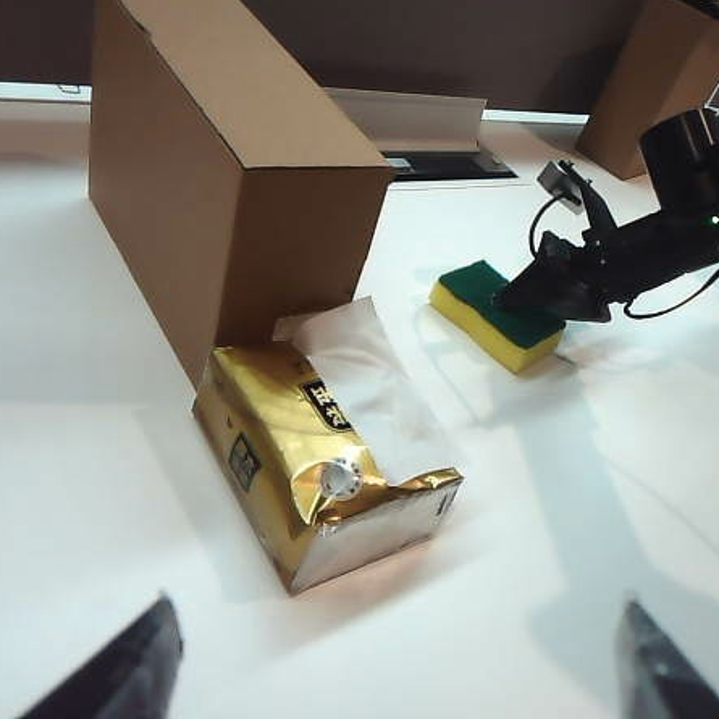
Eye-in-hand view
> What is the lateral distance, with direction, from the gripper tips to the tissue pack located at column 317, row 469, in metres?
Approximately 0.071 m left.
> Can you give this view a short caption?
Robot arm at a sponge near a box and gold pack
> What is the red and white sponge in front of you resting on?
The sponge is green and yellow; it's on a white surface.
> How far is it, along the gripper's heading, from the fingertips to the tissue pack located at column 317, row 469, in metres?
I'd say 0.232 m.
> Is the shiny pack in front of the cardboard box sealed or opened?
Opened
